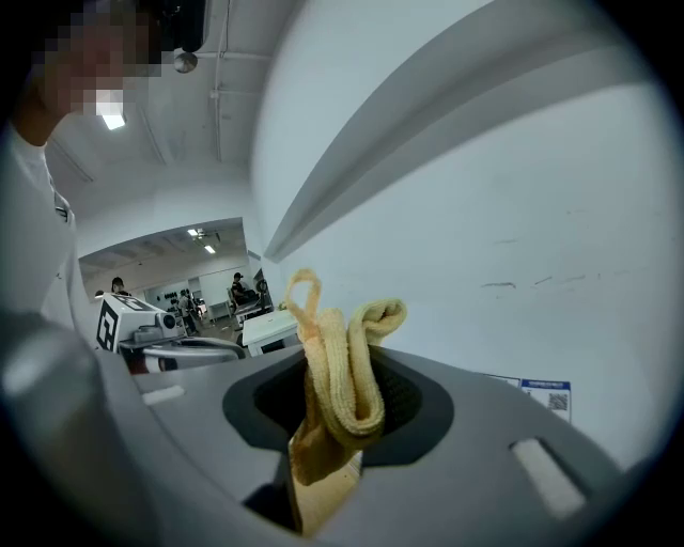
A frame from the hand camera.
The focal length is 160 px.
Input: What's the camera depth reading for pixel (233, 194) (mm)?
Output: 2013
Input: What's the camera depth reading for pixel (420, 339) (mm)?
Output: 513
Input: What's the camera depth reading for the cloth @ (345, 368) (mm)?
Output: 84
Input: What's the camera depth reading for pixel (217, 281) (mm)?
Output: 5029
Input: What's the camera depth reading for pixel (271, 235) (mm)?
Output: 1352
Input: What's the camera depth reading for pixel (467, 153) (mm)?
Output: 282
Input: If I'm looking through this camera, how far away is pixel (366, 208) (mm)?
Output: 619
